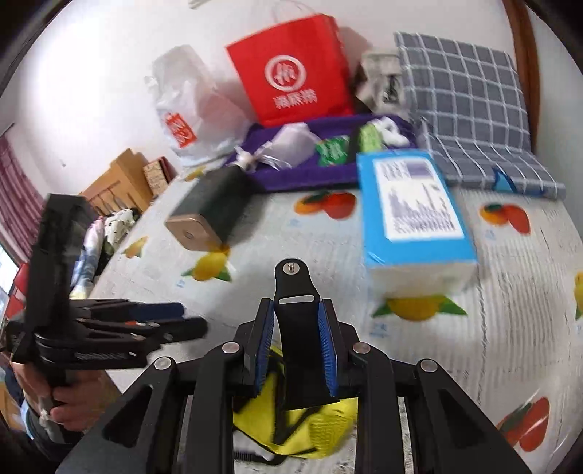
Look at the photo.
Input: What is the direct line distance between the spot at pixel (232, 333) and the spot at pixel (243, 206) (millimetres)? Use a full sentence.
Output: The Euclidean distance from the spot at pixel (232, 333) to the spot at pixel (243, 206) measures 194 mm.
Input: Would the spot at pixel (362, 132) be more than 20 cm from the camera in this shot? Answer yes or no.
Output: yes
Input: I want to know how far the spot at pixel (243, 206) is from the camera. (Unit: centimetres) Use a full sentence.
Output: The camera sees the spot at pixel (243, 206) at a depth of 33.0 cm.
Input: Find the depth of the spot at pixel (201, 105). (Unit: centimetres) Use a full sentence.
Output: The spot at pixel (201, 105) lies at roughly 39.6 cm from the camera.
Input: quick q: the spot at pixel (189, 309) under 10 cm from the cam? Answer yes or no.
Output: no
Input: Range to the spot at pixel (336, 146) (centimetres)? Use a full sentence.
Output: From the viewpoint of this photo, the spot at pixel (336, 146) is 33.5 cm away.
